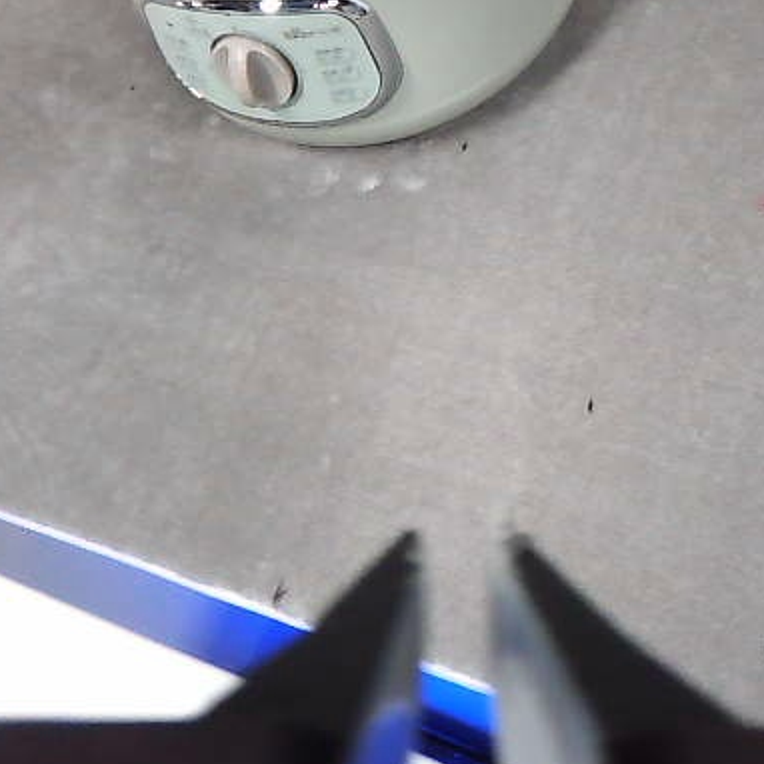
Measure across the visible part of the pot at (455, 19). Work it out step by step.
Real size ≈ 20.3 cm
Opposite edges: (147, 23), (561, 23)
Apparent size = 561 - 147 = 414 px
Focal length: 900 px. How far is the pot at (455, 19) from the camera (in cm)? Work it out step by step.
Distance = focal length * real size / apparent size = 900 * 20.3 / 414 = 44.1 cm
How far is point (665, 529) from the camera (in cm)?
37.7
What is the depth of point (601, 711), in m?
0.082
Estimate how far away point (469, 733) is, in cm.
36.5
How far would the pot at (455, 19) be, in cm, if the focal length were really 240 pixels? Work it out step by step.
Distance = focal length * real size / apparent size = 240 * 20.3 / 414 = 11.8 cm
